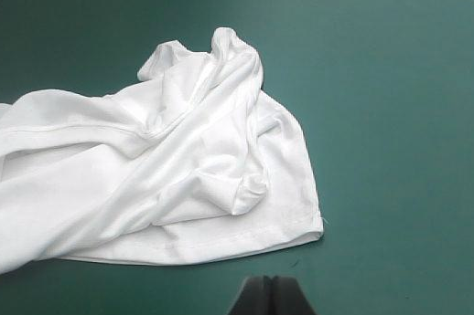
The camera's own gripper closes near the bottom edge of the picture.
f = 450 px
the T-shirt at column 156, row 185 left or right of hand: left
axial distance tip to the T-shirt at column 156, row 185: 27.0cm
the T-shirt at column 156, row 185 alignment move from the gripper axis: left 9.8cm, down 6.3cm
